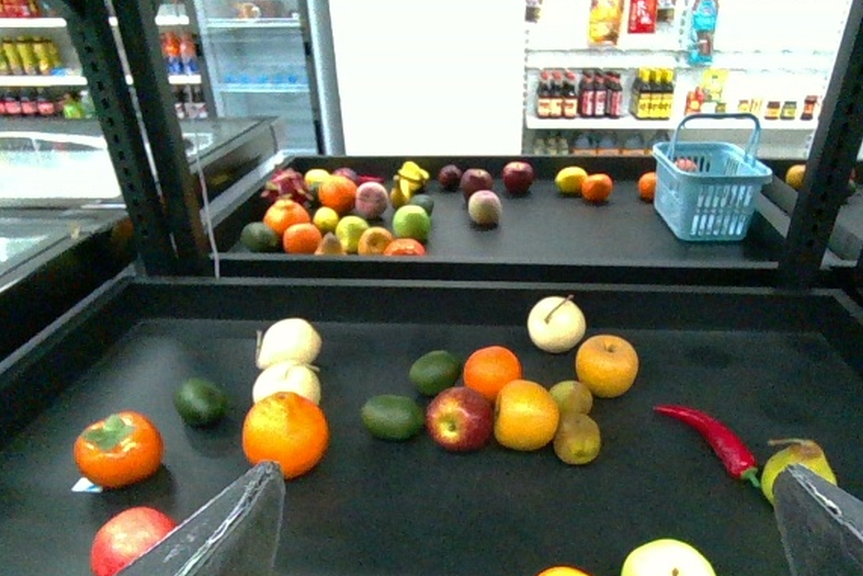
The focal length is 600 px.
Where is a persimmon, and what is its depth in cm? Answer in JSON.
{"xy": [120, 448], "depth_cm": 66.1}
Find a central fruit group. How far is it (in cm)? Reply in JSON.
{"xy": [513, 396], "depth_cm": 72.9}
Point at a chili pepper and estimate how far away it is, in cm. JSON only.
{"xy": [715, 439], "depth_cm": 73.4}
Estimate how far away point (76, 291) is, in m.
0.991
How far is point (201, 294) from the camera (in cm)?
101.0
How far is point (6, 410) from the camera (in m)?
0.756
